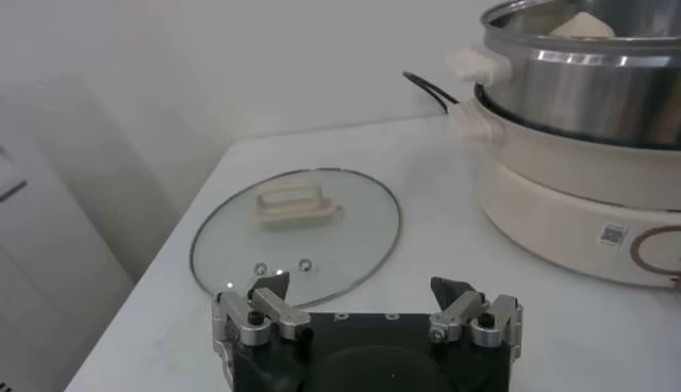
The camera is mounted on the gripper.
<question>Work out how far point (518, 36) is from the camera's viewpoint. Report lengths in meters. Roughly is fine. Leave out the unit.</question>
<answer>0.27</answer>
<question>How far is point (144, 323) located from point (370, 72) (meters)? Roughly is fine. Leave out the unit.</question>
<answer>0.53</answer>
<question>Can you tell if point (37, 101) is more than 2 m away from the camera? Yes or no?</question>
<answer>No.</answer>
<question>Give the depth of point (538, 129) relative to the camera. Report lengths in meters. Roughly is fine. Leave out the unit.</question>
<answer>0.28</answer>
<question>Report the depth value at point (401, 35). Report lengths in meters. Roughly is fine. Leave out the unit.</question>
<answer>0.61</answer>
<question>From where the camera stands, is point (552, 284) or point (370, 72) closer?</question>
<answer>point (552, 284)</answer>
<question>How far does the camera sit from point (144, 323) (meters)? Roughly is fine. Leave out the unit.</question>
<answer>0.37</answer>
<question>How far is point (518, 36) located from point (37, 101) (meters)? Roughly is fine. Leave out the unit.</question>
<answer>0.89</answer>
